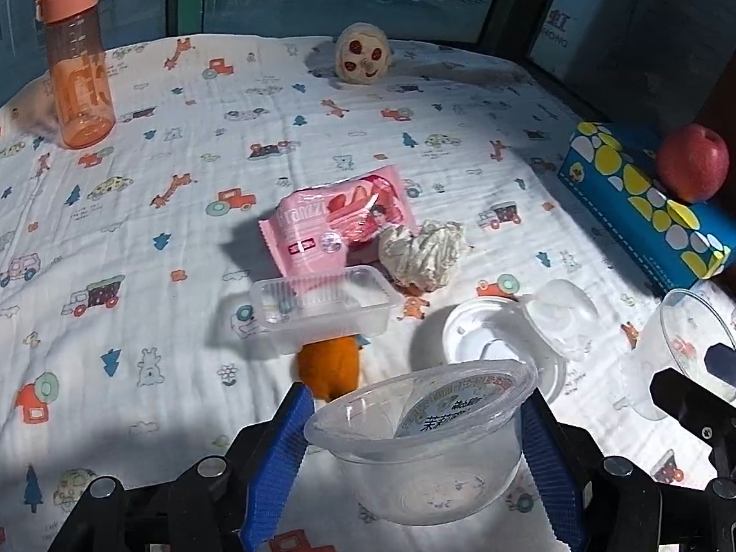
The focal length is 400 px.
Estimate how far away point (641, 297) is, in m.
0.36
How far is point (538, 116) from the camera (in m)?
0.58
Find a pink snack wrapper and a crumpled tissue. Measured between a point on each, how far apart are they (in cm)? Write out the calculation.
Pink snack wrapper: pixel (342, 225), depth ≈ 29.7 cm
Crumpled tissue: pixel (422, 254), depth ≈ 26.7 cm
Offset across the image ≈ 6.5 cm
Depth offset = 29.7 - 26.7 = 3.0 cm
Distance = sqrt(offset across the image^2 + depth offset^2) = sqrt(6.5^2 + 3.0^2) = 7.2 cm
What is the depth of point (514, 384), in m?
0.10
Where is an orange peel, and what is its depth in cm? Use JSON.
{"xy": [332, 367], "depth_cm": 23.0}
